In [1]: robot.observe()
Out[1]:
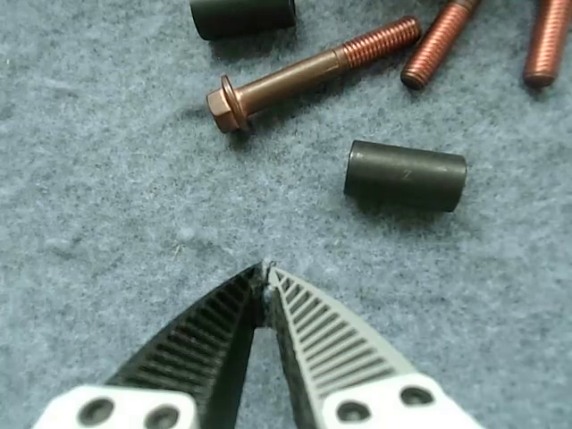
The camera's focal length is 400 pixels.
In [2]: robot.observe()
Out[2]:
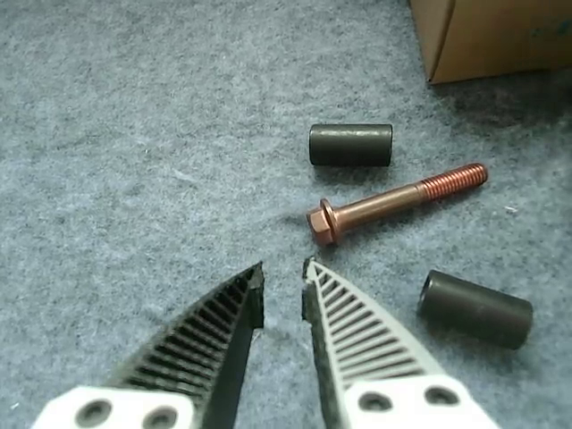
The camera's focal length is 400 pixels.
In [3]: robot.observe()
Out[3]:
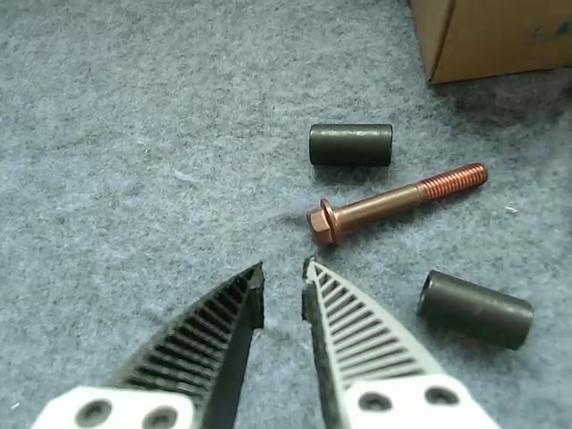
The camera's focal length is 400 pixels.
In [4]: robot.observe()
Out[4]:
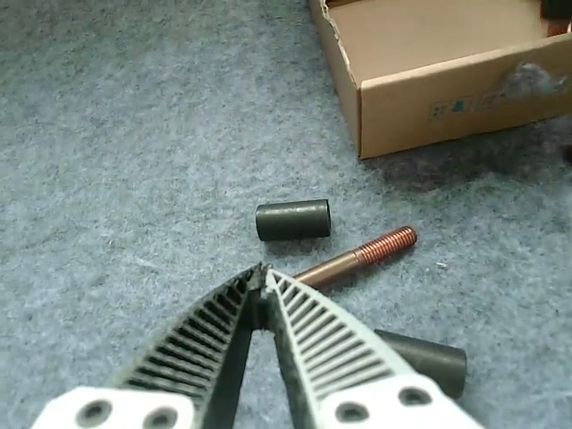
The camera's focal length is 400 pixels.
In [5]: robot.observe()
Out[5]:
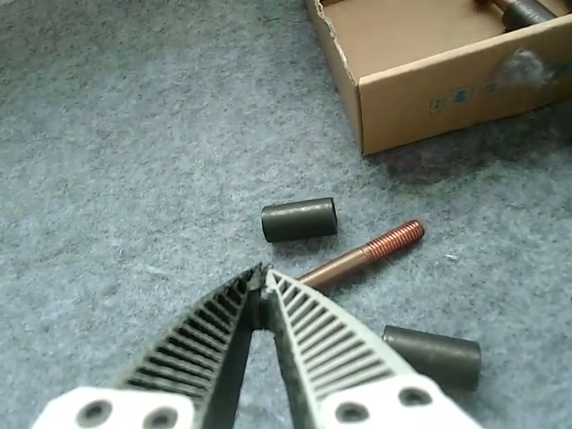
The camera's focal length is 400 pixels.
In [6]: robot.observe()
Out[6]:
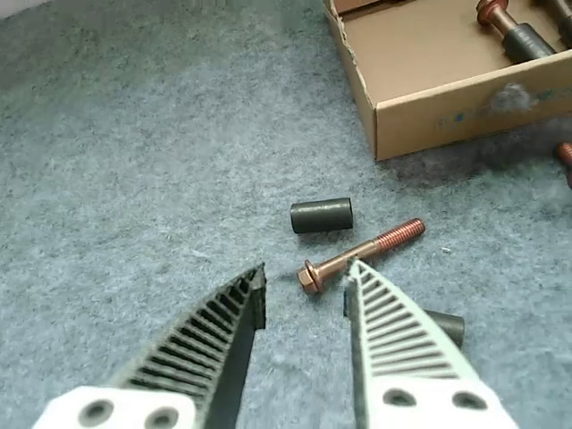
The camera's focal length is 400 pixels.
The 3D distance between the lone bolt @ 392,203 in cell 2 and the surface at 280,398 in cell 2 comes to 9 centimetres.
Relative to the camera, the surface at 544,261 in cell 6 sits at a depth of 20 centimetres.
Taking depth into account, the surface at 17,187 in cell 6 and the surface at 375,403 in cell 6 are 33 centimetres apart.
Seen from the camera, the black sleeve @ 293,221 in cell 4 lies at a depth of 19 centimetres.
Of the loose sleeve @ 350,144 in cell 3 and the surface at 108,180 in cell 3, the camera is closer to the loose sleeve @ 350,144 in cell 3.
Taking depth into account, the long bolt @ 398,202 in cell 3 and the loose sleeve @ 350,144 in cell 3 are 3 centimetres apart.
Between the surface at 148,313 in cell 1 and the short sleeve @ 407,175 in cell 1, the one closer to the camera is the short sleeve @ 407,175 in cell 1.
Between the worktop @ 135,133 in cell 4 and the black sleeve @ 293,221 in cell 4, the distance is 13 centimetres.
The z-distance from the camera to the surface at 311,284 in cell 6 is 21 centimetres.
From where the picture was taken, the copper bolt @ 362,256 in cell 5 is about 18 centimetres away.
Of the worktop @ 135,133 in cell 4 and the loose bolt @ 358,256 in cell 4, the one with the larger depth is the worktop.
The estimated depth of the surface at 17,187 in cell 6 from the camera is 31 centimetres.
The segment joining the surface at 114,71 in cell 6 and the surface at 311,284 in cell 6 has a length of 26 centimetres.
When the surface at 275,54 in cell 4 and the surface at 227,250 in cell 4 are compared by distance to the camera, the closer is the surface at 227,250 in cell 4.
